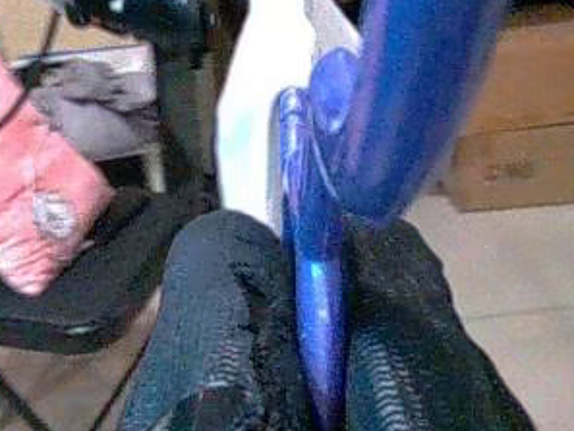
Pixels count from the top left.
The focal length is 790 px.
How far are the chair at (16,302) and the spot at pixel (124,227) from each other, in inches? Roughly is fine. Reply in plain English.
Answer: Looks like 7 in.
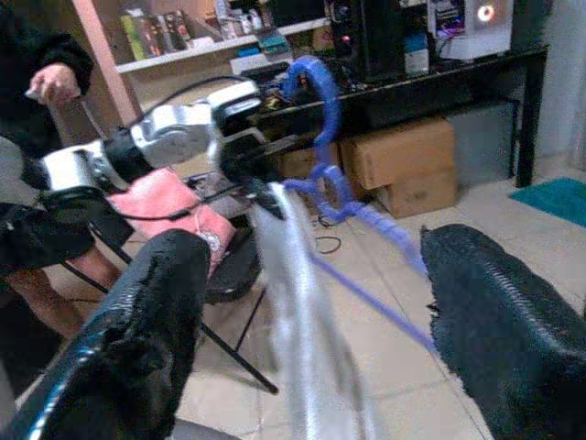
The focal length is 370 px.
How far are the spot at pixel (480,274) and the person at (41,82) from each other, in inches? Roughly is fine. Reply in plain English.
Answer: Looks like 43 in.
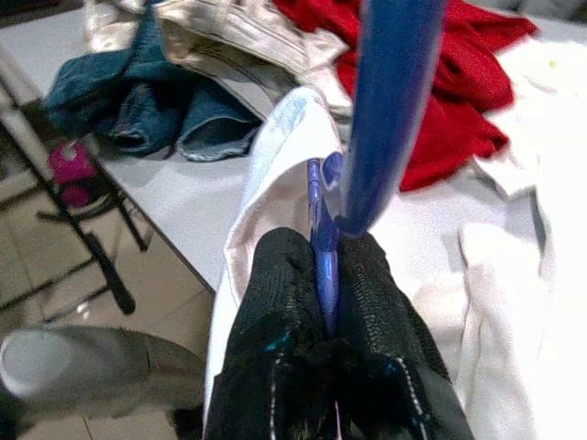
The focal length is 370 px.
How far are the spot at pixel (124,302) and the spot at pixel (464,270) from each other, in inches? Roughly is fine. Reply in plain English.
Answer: Looks like 40 in.
